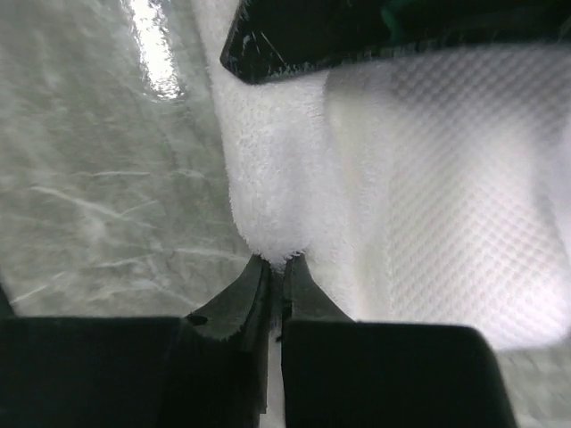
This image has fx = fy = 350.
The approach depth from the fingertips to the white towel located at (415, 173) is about 2.6 cm.
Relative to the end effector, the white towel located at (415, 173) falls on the right.
